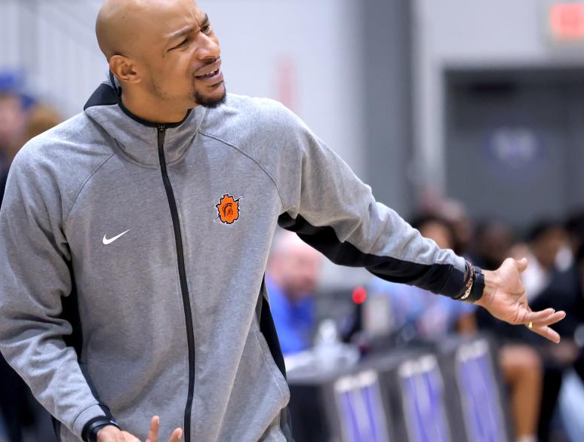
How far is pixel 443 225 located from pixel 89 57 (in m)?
11.0

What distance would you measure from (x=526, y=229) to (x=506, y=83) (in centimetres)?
158

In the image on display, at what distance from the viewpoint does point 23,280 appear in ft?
14.9

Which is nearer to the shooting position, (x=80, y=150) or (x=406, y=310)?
(x=80, y=150)

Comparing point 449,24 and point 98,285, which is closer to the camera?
point 98,285

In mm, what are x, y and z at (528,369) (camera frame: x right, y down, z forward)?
(1426, 898, 14194)

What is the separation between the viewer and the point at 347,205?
16.5 ft

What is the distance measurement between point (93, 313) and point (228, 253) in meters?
0.29

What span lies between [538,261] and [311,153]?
13.3 meters

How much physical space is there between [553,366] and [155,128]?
10.5 meters

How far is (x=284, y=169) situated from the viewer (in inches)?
191

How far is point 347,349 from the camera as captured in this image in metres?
9.65

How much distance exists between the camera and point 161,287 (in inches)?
179

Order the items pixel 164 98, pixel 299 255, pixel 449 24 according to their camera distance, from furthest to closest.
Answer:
pixel 449 24 → pixel 299 255 → pixel 164 98

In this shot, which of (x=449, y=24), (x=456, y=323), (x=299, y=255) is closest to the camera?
(x=299, y=255)

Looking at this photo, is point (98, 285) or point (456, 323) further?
point (456, 323)

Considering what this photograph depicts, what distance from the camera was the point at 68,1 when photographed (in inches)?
933

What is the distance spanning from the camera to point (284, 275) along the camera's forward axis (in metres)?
10.3

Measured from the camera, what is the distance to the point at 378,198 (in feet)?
75.0

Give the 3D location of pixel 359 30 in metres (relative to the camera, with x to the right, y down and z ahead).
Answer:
(0.68, -1.91, 23.62)

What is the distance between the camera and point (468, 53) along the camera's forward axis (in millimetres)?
24391

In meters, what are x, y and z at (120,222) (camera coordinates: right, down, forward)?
(-0.33, 0.00, 4.55)

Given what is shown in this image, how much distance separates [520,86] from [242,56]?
3281mm
